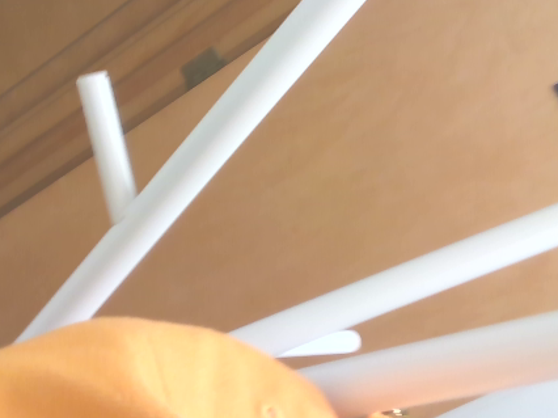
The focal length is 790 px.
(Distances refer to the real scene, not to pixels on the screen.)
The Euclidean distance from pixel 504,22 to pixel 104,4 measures 0.489 m.
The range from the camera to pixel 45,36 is 1.021 m.
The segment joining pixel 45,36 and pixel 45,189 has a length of 0.201 m.
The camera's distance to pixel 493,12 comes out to 0.847 m.
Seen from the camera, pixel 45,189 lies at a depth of 1.046 m.
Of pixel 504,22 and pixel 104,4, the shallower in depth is pixel 504,22.
